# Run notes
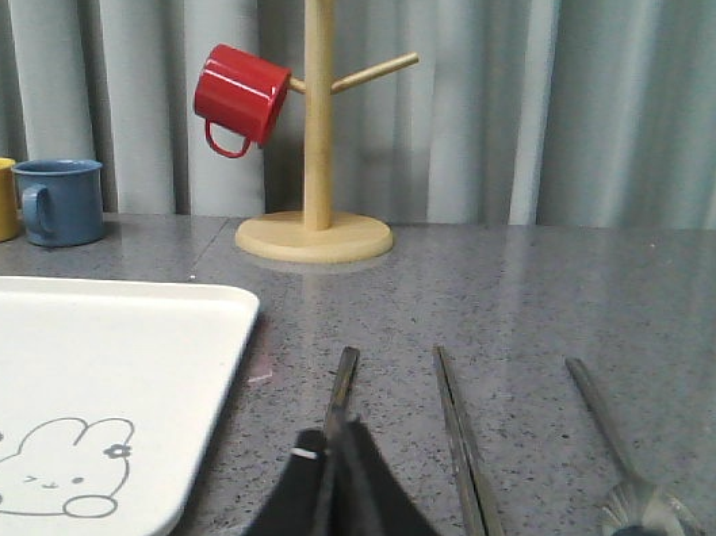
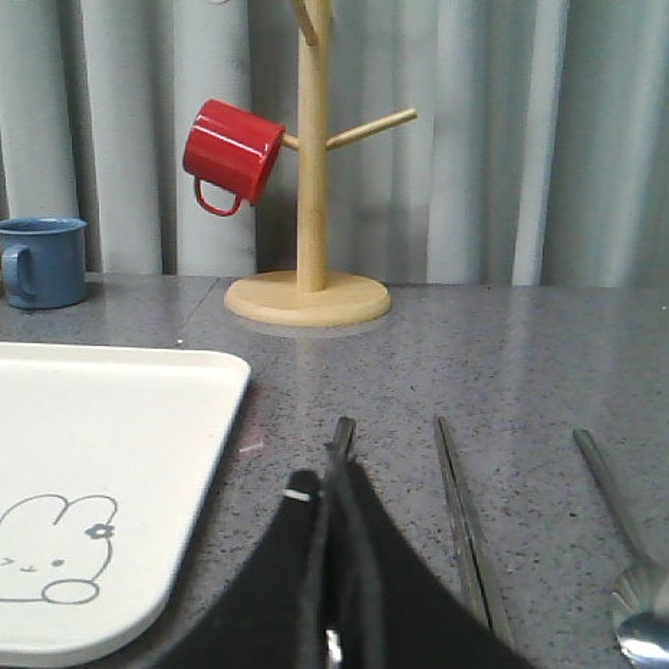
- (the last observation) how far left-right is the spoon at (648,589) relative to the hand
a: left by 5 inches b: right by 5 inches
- b
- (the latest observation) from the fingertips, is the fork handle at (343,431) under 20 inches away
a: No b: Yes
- b
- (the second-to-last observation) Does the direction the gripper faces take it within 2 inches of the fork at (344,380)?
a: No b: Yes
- a
